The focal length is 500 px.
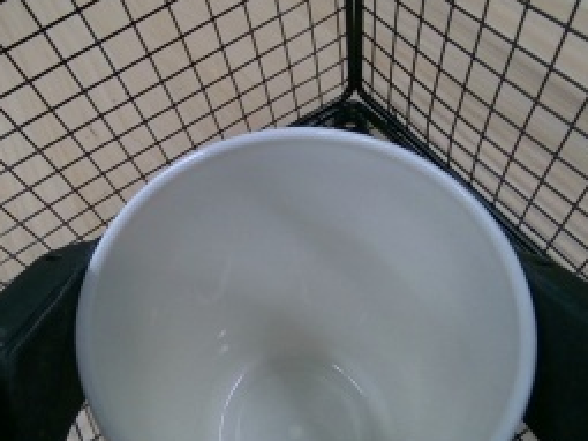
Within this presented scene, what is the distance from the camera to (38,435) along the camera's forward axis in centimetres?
6.3

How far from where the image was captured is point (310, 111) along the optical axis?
0.802ft

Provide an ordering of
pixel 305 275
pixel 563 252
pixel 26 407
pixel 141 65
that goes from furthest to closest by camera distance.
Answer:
pixel 141 65 > pixel 563 252 > pixel 305 275 > pixel 26 407

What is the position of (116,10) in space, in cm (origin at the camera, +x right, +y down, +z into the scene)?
(-11.6, -13.7, 31.8)

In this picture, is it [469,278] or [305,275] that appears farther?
[305,275]

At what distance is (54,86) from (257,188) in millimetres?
253

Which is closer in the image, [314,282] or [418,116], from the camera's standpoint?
[314,282]

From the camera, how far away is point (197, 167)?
3.21 inches

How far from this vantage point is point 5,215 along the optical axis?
0.791 feet

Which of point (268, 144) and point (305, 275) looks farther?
point (305, 275)

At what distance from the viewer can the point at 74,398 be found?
0.07 metres

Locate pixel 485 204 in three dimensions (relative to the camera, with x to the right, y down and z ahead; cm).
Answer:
(7.8, -0.6, 21.5)

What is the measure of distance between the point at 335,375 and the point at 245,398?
0.075 ft

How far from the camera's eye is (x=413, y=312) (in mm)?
96

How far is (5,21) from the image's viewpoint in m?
0.33

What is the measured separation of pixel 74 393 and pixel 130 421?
10 mm

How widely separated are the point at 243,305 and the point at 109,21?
274mm

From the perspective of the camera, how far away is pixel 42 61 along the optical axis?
0.30 m

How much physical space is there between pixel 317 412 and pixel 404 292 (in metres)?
0.04

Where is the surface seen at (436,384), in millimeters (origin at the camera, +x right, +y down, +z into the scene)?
(25, 29, 92)

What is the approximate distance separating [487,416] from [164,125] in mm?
225

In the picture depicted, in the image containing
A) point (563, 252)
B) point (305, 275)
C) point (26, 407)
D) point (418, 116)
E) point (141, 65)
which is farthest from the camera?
point (141, 65)

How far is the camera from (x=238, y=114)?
0.847 feet
